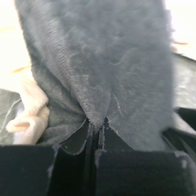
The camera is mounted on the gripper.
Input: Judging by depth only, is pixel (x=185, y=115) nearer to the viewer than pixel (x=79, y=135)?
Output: No
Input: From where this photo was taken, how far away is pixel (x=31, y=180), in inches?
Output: ~1.2 inches
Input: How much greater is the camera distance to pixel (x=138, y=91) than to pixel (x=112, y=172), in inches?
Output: ~8.1 inches
